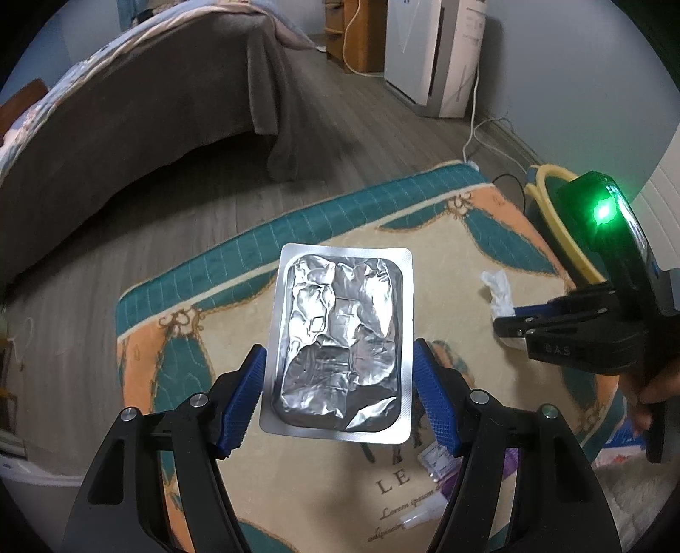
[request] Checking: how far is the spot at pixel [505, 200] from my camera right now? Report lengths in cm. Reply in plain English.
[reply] 28.9 centimetres or so.
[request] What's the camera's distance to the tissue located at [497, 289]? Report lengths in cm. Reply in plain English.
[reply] Roughly 21.6 centimetres from the viewpoint.
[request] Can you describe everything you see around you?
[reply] I'm above a patterned cloth in cream, teal and orange, with a shiny foil-backed pack between my blue-padded jaws and a few small items lying nearby. On the right, a hand holds another black gripper with a green light, and a bit of white tissue is at its tip. Behind the cloth are a grey wood-look floor, a bed with a grey cover, a white cabinet-like unit and some wooden furniture.
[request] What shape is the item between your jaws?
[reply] A rectangle with rounded corners
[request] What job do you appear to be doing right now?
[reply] Picking up or moving a foil pack
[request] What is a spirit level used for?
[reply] It's used to check whether a surface is perfectly horizontal or vertical.
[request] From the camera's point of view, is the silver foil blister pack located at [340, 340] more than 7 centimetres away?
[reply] Yes
